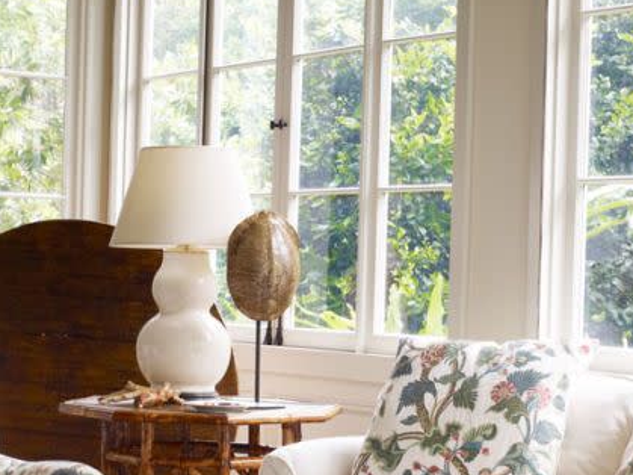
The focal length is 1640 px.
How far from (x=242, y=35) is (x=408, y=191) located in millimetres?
1137

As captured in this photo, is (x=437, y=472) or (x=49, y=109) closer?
(x=437, y=472)

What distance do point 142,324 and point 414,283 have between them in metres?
1.00

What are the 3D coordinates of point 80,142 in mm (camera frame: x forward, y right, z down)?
(6402, -919, -367)

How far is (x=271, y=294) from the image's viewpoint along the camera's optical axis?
457 centimetres

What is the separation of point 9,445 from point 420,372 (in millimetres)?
2234

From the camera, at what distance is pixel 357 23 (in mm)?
5344

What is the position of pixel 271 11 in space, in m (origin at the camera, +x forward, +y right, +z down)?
(5.72, -0.16, -0.78)

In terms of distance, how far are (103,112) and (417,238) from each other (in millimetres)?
1908

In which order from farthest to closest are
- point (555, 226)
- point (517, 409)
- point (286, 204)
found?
point (286, 204) > point (555, 226) > point (517, 409)

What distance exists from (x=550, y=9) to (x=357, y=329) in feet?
4.15

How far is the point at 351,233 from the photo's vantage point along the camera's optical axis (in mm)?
5283

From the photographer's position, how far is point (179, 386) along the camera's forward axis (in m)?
4.55

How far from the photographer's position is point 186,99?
6.11 meters

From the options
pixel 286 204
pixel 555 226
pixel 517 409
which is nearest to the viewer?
pixel 517 409

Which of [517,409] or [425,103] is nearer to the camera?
[517,409]

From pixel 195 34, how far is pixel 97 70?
21.4 inches

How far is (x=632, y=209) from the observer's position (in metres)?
4.32

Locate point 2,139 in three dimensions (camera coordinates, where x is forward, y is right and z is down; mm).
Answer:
(6280, -1202, -372)

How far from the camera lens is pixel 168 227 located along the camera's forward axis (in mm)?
4519

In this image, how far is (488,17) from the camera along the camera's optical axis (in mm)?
4660

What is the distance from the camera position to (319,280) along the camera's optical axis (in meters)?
5.40

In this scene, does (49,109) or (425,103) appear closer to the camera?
(425,103)
